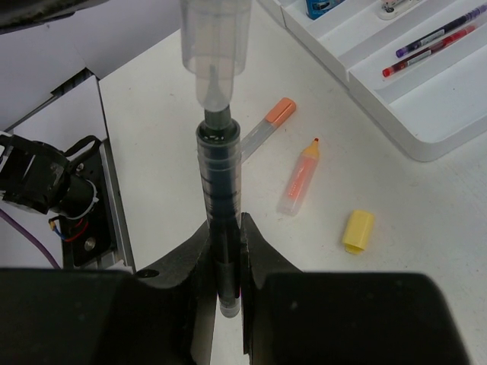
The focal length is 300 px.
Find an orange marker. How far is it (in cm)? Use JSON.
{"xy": [293, 197], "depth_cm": 34.9}
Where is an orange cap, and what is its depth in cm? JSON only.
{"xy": [284, 108], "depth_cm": 39.7}
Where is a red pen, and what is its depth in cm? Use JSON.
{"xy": [450, 39], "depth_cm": 36.3}
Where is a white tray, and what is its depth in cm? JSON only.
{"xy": [430, 106], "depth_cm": 34.5}
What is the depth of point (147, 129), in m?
0.498
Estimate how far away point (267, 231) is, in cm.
35.7
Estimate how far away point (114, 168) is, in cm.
49.6
